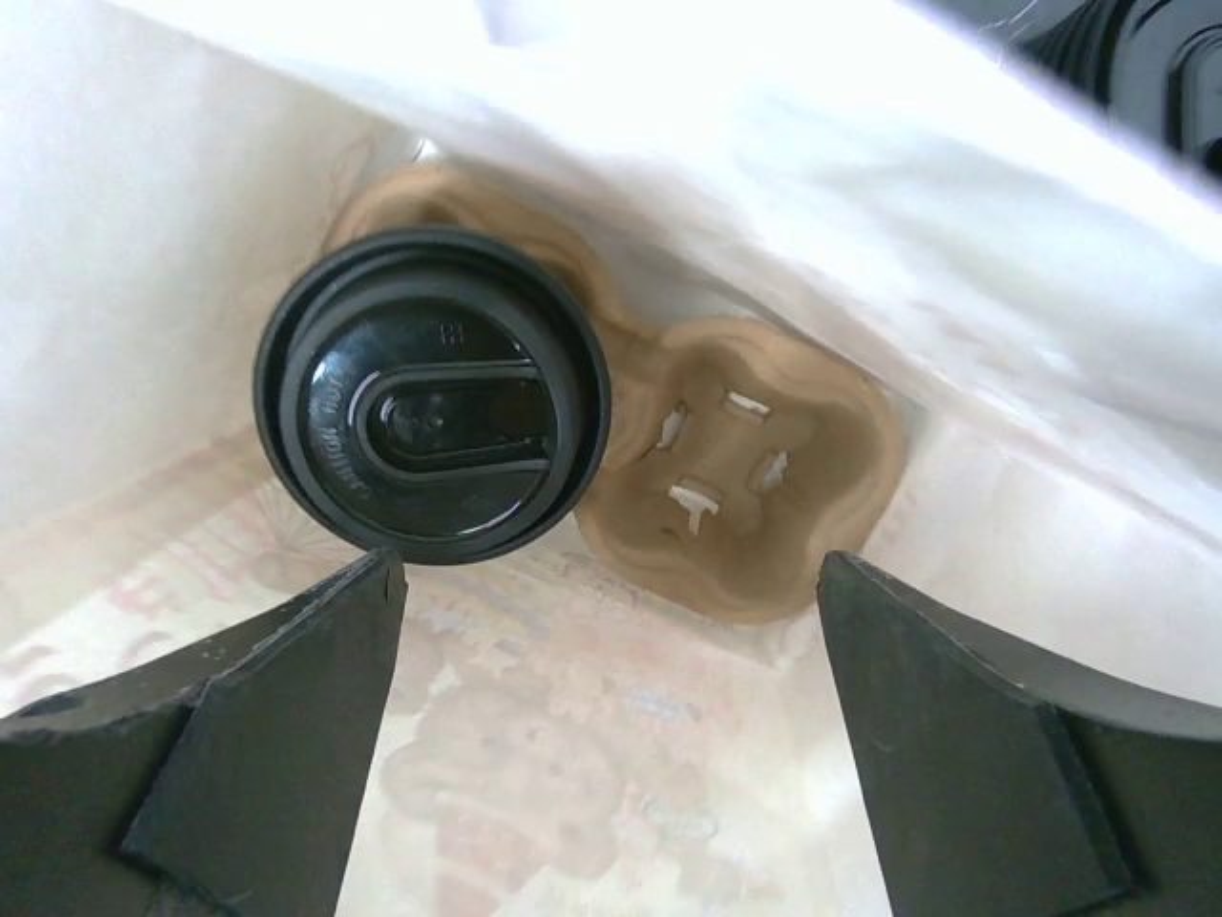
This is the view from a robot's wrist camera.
**For a 190 millimeters opening, is the round black lid seen at [434, 386] narrow enough? Return a boolean.**
true

